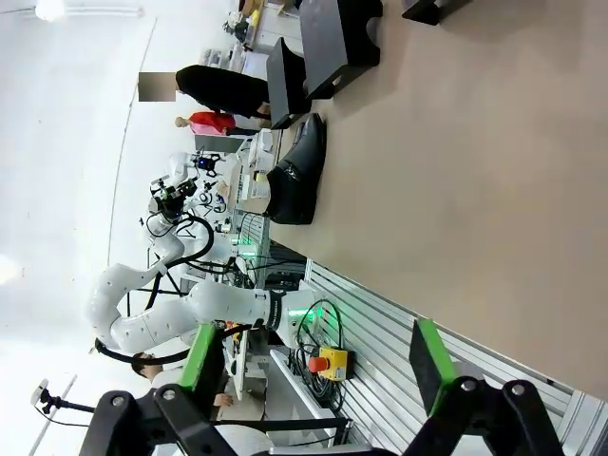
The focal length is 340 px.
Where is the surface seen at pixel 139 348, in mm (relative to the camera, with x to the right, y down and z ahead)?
(-474, 325, 870)

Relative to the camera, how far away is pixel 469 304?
310 millimetres

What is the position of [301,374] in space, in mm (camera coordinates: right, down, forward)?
(-10, 450, 1045)

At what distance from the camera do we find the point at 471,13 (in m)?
0.32

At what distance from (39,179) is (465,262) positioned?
543.7 centimetres

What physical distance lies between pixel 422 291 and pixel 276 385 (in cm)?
96.2

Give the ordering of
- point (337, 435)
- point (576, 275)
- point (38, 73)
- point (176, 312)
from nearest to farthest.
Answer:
point (576, 275)
point (337, 435)
point (176, 312)
point (38, 73)

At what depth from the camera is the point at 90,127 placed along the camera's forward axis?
166.83 inches

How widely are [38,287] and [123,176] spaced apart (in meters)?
2.14

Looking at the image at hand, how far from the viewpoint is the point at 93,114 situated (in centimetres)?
424.1

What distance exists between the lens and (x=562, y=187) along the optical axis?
0.720 ft

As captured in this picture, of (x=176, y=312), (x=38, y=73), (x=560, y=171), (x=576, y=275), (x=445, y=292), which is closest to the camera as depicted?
(x=576, y=275)

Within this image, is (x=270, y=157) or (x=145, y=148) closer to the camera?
(x=270, y=157)

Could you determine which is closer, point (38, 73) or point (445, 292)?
point (445, 292)

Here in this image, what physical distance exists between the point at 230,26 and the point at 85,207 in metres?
3.53

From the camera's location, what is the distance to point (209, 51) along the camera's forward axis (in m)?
4.95

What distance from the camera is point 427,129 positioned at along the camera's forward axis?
411 mm

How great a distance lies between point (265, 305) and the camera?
1019mm

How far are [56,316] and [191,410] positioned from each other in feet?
17.98

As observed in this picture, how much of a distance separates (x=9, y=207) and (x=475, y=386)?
18.679 feet

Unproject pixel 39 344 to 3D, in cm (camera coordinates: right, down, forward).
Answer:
(-373.5, 154.3, 363.2)

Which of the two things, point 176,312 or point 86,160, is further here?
point 86,160

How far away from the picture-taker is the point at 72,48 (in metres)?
3.95
